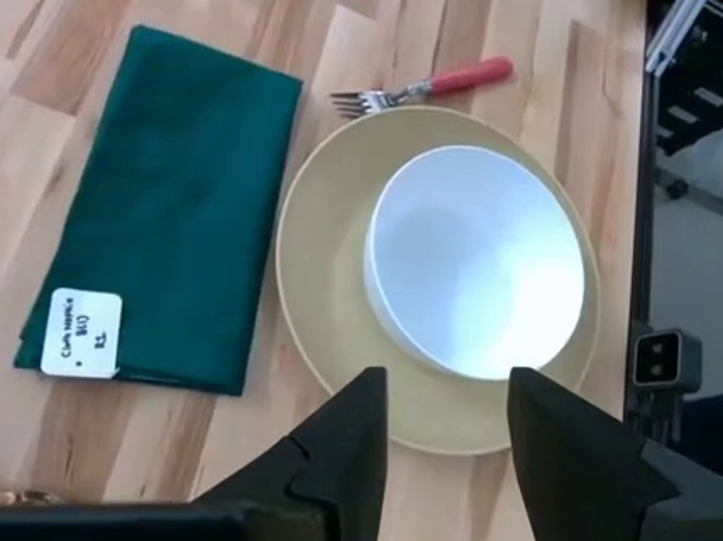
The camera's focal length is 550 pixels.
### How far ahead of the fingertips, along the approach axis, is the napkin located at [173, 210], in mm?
248 mm

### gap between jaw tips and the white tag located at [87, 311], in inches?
10.9 in

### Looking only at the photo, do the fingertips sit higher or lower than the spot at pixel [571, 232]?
lower

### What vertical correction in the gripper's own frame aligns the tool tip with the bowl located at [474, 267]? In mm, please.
65 mm down

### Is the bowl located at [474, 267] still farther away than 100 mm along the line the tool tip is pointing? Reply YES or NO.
YES

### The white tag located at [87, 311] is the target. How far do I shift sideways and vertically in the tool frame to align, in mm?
193 mm to the left, then 56 mm down

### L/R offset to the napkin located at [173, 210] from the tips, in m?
0.160 m to the left

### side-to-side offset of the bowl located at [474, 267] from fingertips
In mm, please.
39 mm to the right

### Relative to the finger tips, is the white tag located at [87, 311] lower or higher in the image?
higher

